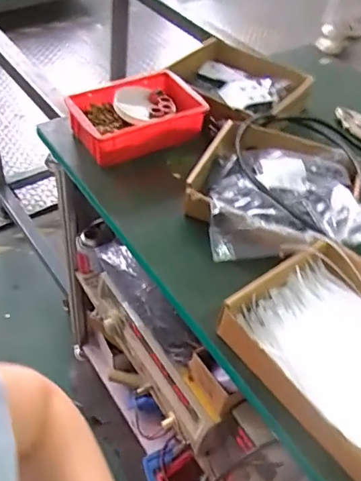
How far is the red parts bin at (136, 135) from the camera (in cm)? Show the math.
Edge pixels: (74, 135), (201, 96)
Actual span ≈ 21.1 cm
Span in the image = √((201 - 74)² + (135 - 96)²) = 133 px
Focal length ≈ 490 px
Distance = focal length × actual span / span in the image = 490 × 21.1 / 133 = 77.7 cm
